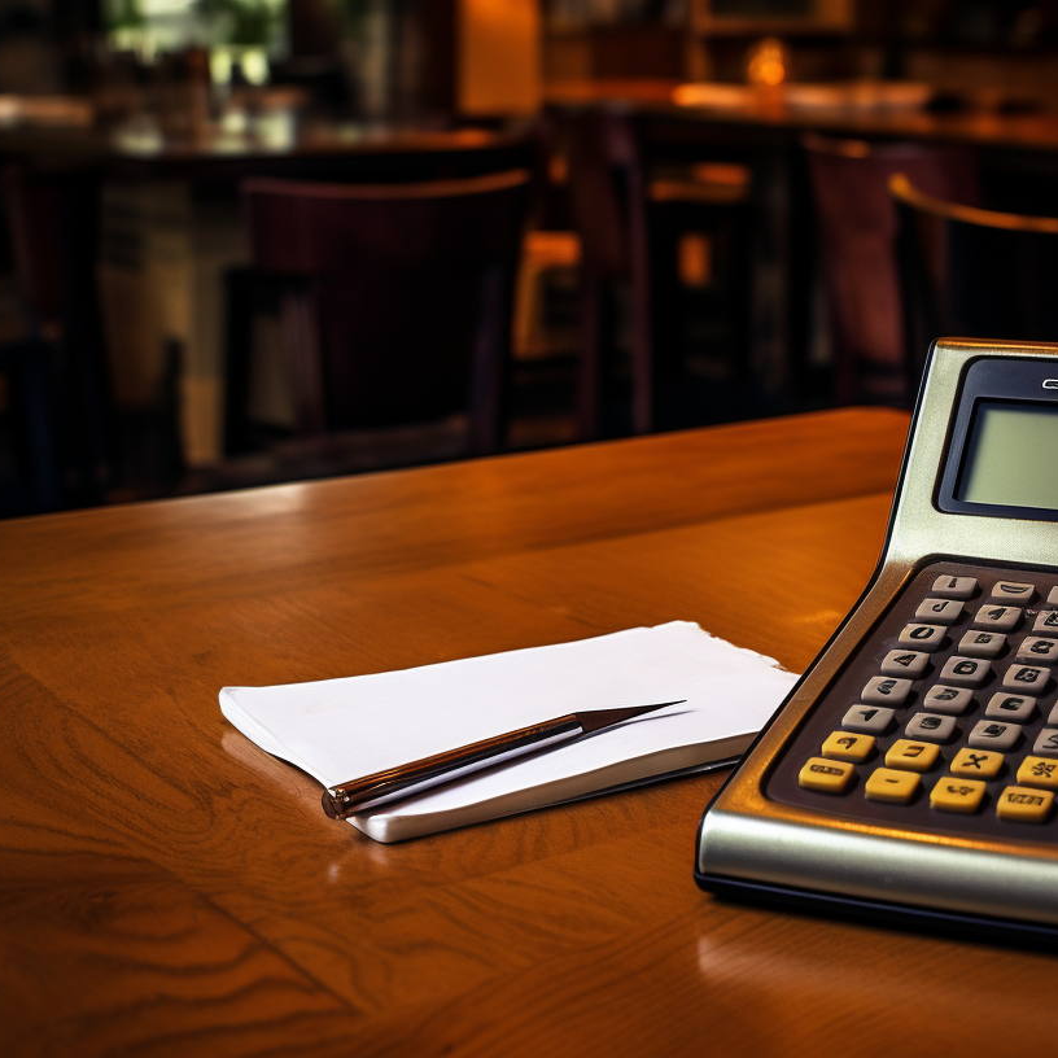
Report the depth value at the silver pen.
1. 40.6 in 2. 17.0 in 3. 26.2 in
3.
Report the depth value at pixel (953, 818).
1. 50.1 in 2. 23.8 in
2.
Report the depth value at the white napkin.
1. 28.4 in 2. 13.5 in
1.
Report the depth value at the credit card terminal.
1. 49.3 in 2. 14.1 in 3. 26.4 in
3.
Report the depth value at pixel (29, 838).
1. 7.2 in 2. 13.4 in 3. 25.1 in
3.
